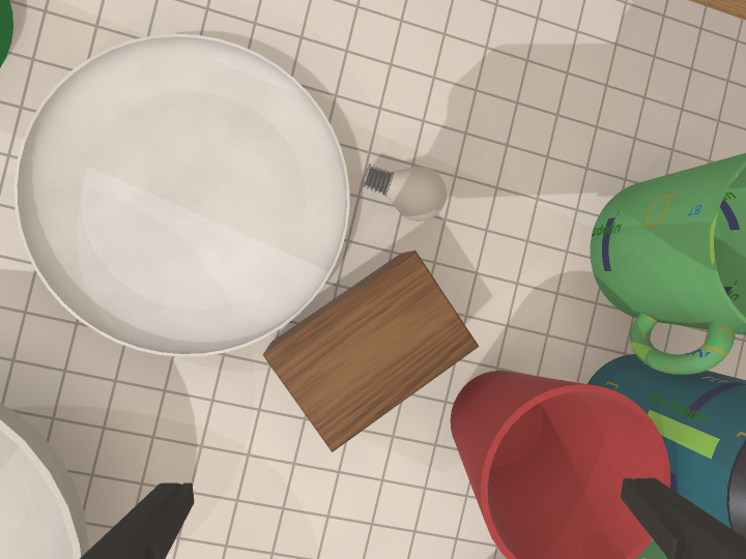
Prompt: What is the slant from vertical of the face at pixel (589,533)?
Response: 9°.

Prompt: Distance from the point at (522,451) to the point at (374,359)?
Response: 12 centimeters.

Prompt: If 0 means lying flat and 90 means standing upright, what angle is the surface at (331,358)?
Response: 0°.

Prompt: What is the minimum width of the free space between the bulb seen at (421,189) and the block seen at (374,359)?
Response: 2 centimeters.

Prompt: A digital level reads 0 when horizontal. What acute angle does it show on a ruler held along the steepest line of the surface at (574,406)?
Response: 81°.

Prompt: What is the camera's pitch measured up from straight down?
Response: 7°.

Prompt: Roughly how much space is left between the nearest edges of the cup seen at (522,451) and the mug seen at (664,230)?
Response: 4 centimeters.

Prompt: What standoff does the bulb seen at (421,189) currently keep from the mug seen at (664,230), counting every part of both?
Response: 10 centimeters.

